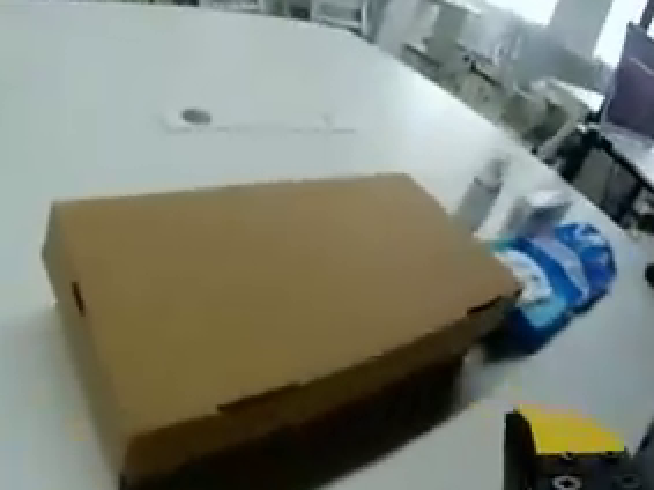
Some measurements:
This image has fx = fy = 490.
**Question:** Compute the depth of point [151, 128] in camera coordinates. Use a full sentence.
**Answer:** The picture puts point [151, 128] at a depth of 53.5 cm.

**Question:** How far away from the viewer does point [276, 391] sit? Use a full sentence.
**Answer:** From the lens, point [276, 391] is about 21.7 cm away.

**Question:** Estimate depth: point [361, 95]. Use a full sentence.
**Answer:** Measured from the camera, point [361, 95] is 86.9 cm away.

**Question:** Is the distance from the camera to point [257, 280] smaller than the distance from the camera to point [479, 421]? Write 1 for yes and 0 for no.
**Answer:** 1

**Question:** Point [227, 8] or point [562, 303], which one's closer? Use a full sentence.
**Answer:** Between point [562, 303] and point [227, 8], the one closer to the camera is point [562, 303].

